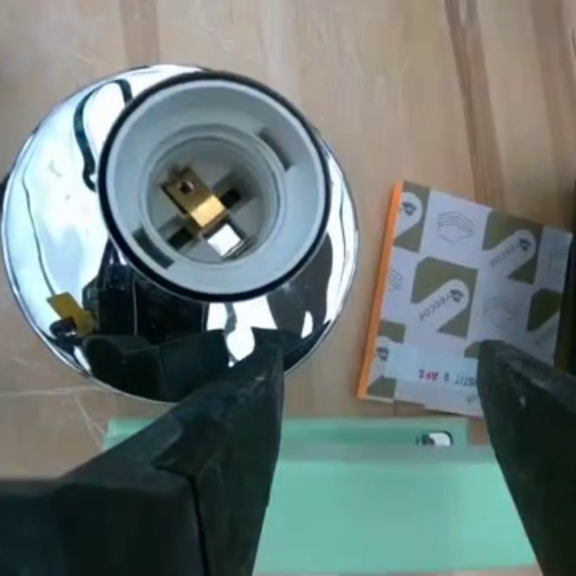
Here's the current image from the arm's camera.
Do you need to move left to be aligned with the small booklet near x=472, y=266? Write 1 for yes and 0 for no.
0

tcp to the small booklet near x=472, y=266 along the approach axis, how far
Roughly 8.2 centimetres ahead of the tips.

